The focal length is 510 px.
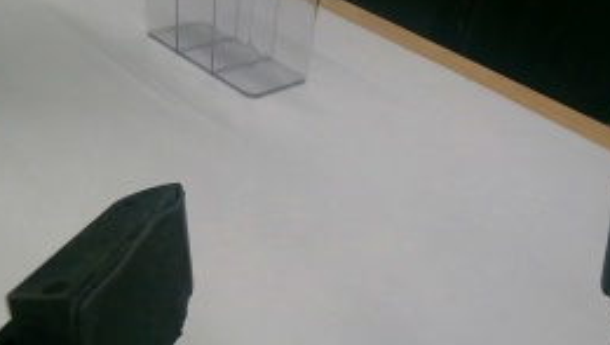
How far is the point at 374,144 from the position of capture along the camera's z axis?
0.335 meters

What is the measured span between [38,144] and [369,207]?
17.9 centimetres

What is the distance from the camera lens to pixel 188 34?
0.376 m

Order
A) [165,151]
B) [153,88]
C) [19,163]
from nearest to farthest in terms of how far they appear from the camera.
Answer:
[19,163] < [165,151] < [153,88]

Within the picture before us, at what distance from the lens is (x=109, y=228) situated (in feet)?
0.261

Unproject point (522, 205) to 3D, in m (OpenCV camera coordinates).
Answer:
(0.133, 0.020, 0.302)

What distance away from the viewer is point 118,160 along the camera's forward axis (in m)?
0.281

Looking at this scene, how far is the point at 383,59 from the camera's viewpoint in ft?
1.486

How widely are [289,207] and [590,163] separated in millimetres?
237

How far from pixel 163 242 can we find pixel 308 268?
15.8 centimetres

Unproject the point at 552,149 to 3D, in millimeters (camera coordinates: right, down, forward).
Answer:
(185, -18, 366)

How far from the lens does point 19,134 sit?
0.286m

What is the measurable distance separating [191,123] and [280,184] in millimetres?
76

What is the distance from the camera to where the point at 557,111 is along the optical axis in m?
0.470

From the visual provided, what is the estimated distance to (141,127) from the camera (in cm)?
30.9

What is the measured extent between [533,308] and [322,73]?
9.65 inches

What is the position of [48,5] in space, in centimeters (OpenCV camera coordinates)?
(-20.4, -13.3, 42.7)

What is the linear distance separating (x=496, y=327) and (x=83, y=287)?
0.660ft

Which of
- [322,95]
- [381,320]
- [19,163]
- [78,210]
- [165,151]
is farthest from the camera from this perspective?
[322,95]

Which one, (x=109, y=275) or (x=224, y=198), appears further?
(x=224, y=198)

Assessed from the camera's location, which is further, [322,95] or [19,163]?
[322,95]

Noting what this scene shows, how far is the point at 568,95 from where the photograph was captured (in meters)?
1.719

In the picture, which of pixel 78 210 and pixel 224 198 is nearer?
pixel 78 210
